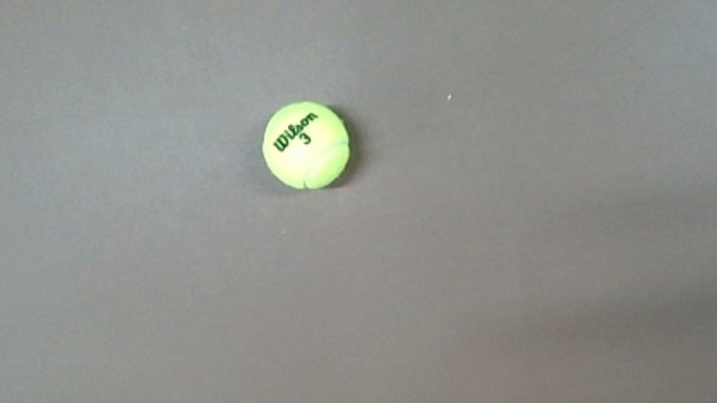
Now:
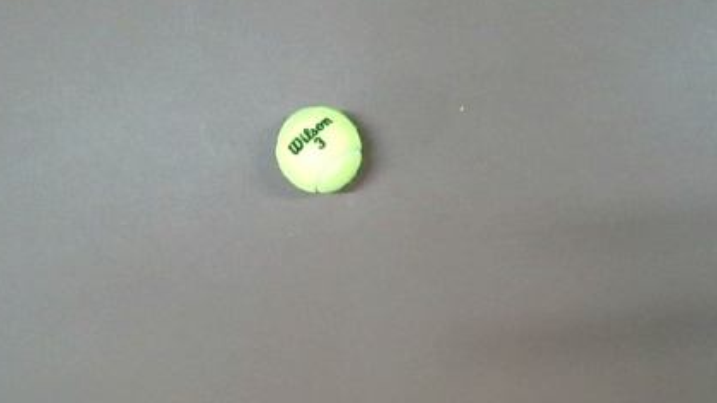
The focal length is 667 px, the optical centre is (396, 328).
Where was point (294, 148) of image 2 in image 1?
[279, 145]
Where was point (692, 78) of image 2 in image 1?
[683, 53]
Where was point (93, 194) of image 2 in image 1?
[86, 200]
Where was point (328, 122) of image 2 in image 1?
[313, 117]
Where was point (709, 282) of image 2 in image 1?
[710, 262]
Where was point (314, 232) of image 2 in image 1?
[307, 228]
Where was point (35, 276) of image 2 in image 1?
[33, 285]
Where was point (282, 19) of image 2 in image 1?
[264, 16]
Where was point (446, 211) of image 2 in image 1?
[438, 202]
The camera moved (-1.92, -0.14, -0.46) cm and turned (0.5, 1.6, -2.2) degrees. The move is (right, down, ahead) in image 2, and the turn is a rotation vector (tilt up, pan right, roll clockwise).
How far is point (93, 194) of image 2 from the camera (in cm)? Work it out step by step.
In image 1: (86, 200)
Lens distortion: small
Corrected for the turn = (86, 200) rotated by (-0.5, -1.6, 2.2) degrees = (69, 192)
Shift in x = 69 - 93 = -24 px
Pixels from centre = 69 - 396 = -327 px
Depth = (focal length · move right - pixels from centre · move ahead) / shift = (667 · (-1.92) - (-327) · (-0.46)) / (-24) = (-1280.64 - 150.42) / (-24) = -1431.06 / (-24) = 59.6 cm
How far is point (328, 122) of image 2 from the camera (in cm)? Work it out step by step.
In image 1: (313, 117)
Lens distortion: small
Corrected for the turn = (313, 117) rotated by (-0.5, -1.6, 2.2) degrees = (302, 119)
Shift in x = 302 - 328 = -26 px
Pixels from centre = 302 - 396 = -94 px
Depth = (focal length · move right - pixels from centre · move ahead) / shift = (667 · (-1.92) - (-94) · (-0.46)) / (-26) = (-1280.64 - 43.24) / (-26) = -1323.88 / (-26) = 50.9 cm
